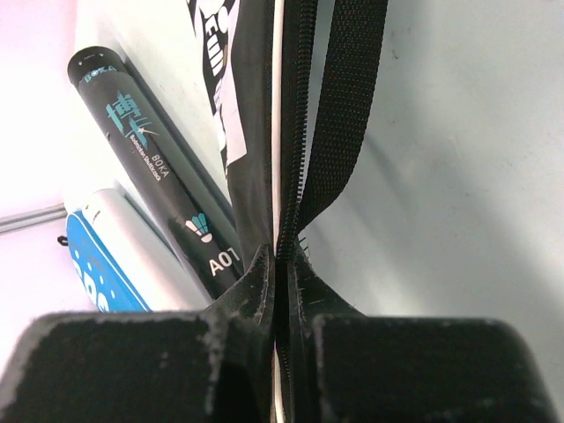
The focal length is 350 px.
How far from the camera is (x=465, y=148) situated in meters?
0.19

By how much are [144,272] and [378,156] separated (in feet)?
1.18

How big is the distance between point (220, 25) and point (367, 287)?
0.21m

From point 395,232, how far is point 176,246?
8.33 inches

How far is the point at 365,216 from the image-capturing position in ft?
0.82

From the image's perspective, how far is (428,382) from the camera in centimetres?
2.9

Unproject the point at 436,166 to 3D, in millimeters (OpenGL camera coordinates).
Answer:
(95, 26, -206)

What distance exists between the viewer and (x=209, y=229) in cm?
33.0

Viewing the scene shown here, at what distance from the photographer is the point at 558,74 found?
15.8 centimetres

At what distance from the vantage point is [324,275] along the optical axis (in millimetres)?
296

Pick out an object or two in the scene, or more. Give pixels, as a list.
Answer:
- black cover [256, 132]

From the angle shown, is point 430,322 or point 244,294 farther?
point 244,294

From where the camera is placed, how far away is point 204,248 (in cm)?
32.4

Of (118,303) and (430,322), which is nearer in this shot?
(430,322)

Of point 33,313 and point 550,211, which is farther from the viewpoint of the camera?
point 33,313

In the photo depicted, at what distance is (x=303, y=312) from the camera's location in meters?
0.08

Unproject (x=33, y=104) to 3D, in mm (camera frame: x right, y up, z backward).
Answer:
(-442, 188, -608)

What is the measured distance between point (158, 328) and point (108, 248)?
0.54 m
